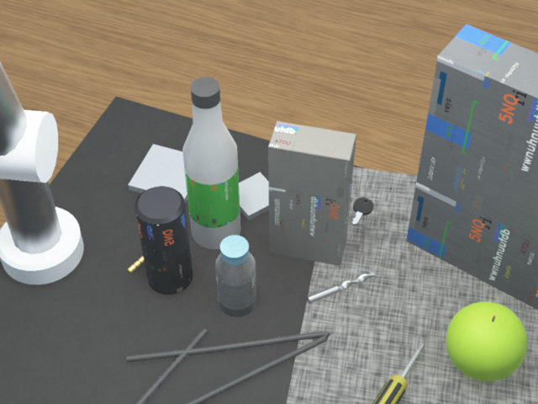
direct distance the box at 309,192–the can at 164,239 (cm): 16.4
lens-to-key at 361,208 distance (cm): 113.9
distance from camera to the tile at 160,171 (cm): 117.4
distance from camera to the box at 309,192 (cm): 100.0
